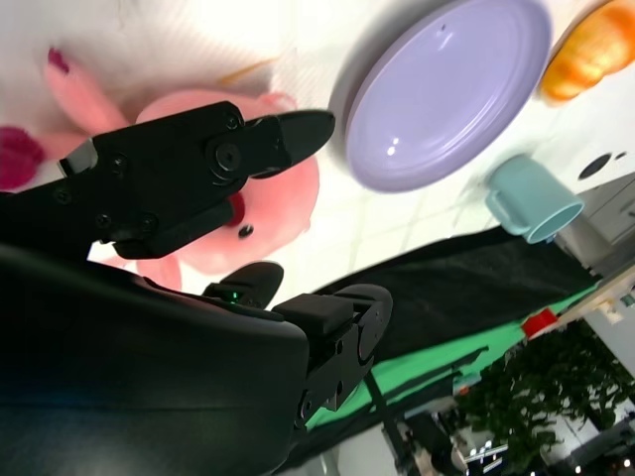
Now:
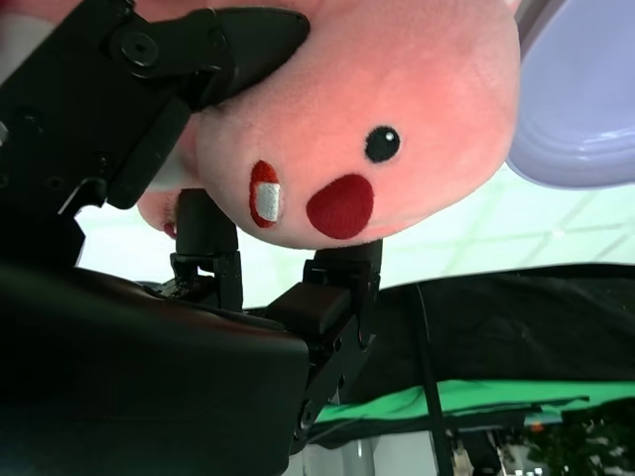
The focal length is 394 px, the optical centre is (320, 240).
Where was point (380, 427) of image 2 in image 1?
[334, 430]
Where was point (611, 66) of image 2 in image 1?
[401, 120]
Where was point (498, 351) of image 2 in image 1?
[410, 328]
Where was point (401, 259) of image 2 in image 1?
[314, 266]
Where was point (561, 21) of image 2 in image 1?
[364, 105]
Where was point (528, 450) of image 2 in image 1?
[472, 425]
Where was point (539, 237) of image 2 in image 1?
[405, 227]
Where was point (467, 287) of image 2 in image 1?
[374, 283]
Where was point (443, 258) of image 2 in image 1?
[344, 259]
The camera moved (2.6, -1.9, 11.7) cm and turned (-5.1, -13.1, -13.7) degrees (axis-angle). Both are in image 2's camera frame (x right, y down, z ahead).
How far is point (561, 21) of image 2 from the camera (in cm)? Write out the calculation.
Match in image 1: (364, 105)
Lens distortion: small
Corrected for the turn = (364, 105) rotated by (5.1, 13.1, 13.7) degrees = (501, 82)
Shift in y = 82 - 21 = 61 px
Pixels from centre = 82 - 240 = -158 px
Depth = (focal length × move down - pixels from centre × move ahead) / shift = (394 × (-1.9) - (-158) × 11.7) / 61 = (-748.6 - (-1848.6)) / 61 = 1100 / 61 = 18.0 cm
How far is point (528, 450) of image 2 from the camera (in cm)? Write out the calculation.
Match in image 1: (472, 425)
Lens distortion: small
Corrected for the turn = (472, 425) rotated by (5.1, 13.1, 13.7) degrees = (527, 444)
Shift in y = 444 - 450 = -6 px, too small to triangulate
Estimated depth ≈ 386.9 cm
